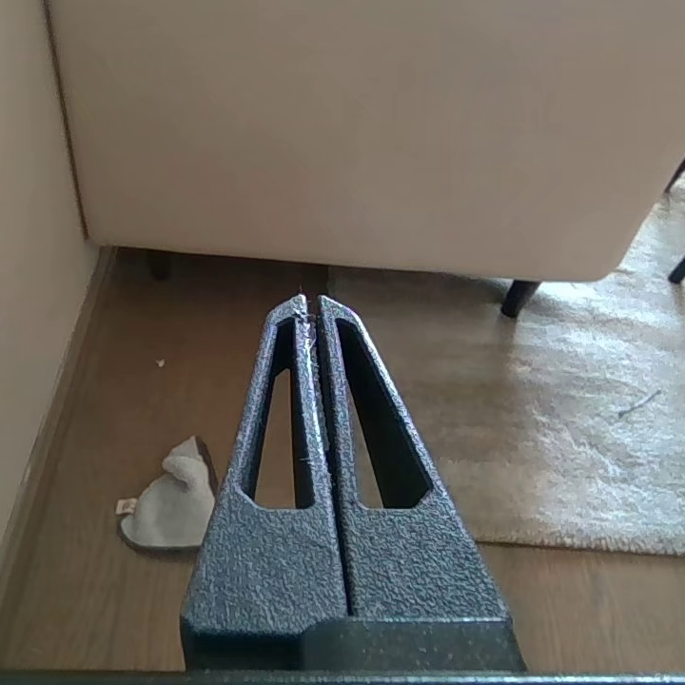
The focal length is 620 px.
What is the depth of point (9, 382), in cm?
68.3
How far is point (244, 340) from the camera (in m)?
1.045
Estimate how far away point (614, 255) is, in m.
0.943
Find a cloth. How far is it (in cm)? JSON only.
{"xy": [166, 504], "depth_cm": 79.4}
